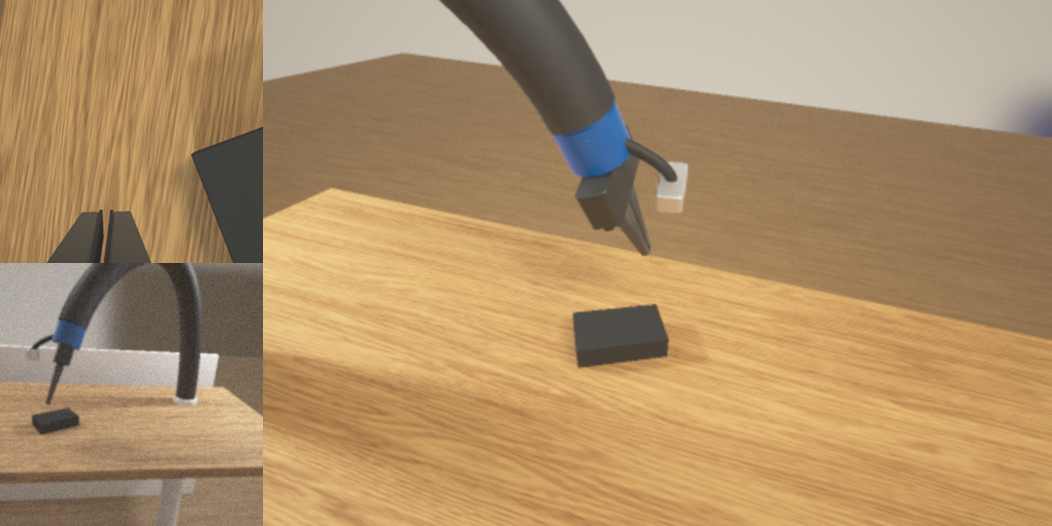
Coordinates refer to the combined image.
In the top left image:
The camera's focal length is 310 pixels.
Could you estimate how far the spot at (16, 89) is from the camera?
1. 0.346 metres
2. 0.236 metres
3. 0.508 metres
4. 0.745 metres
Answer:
2
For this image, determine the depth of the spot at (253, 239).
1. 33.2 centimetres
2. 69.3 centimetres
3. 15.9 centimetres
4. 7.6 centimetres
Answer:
3
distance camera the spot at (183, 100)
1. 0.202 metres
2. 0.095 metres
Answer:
1
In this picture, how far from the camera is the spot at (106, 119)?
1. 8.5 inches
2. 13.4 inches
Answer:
1
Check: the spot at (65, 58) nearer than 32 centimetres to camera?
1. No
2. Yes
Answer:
2
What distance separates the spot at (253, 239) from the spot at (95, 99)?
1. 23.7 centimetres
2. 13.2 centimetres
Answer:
2
